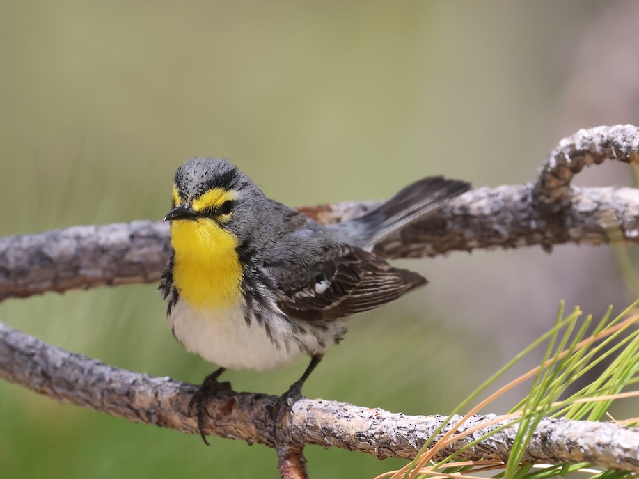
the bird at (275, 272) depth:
29.2 cm.
